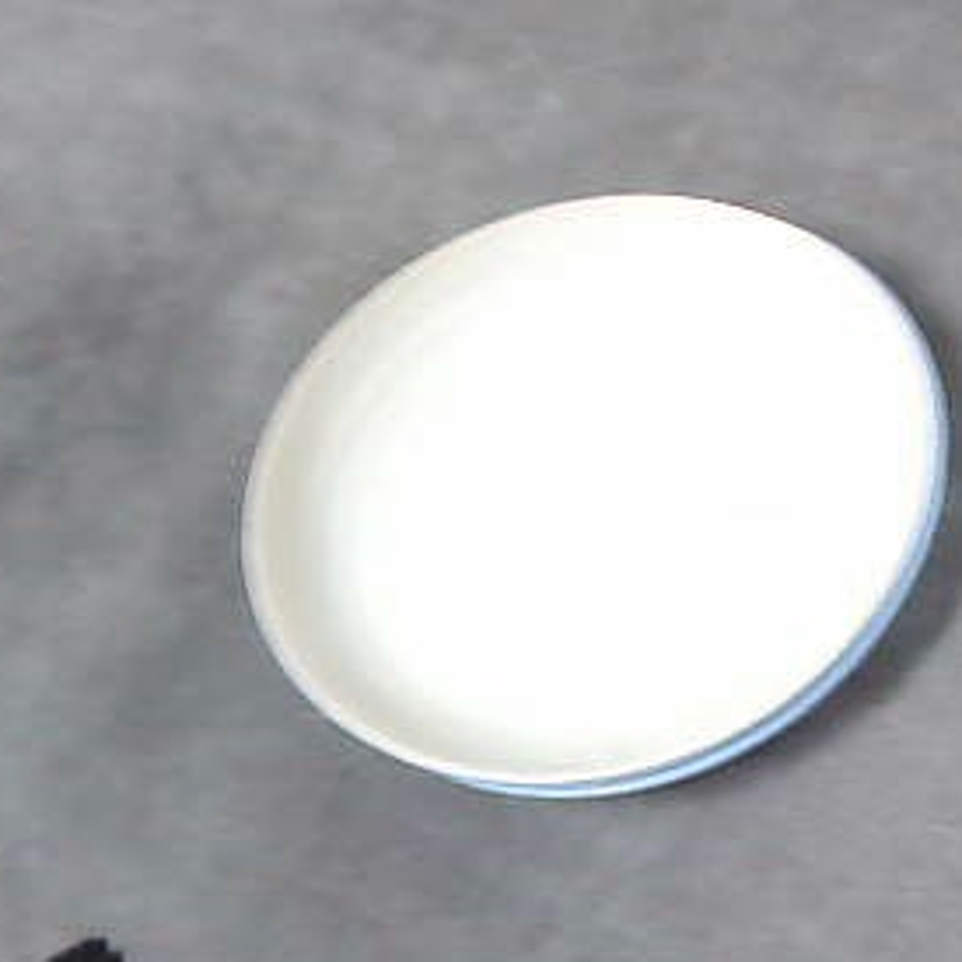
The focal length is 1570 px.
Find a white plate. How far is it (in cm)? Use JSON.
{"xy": [589, 484], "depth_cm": 48.2}
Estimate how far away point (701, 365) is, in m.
0.489
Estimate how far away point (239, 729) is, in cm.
48.5
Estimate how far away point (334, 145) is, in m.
0.590
